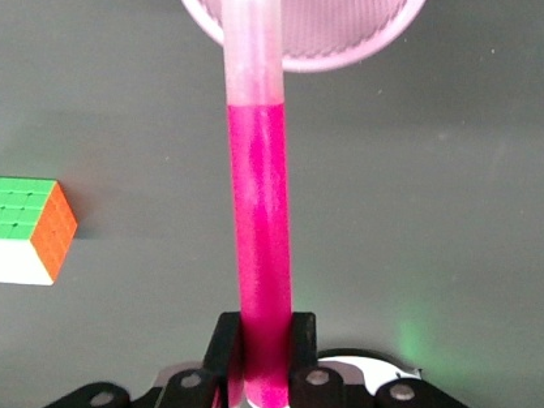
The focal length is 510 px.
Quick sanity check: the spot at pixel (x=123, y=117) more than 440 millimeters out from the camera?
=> No.
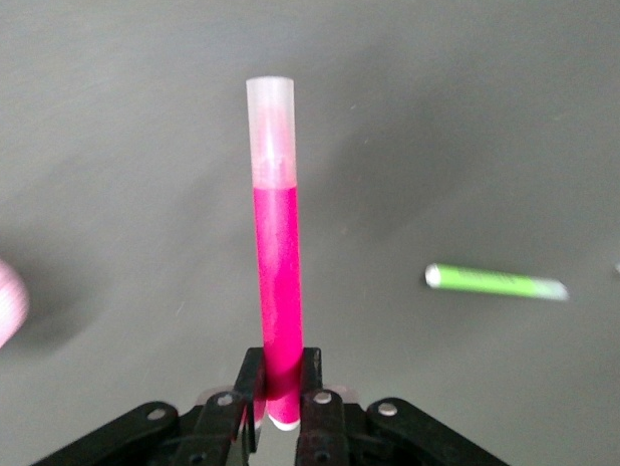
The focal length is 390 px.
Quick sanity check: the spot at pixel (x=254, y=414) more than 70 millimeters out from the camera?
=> Yes.
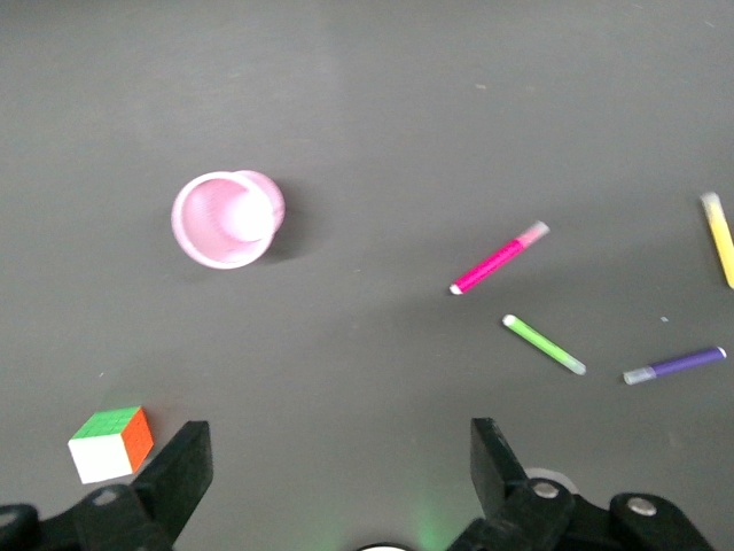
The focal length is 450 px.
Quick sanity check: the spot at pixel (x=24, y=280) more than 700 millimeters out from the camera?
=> No.
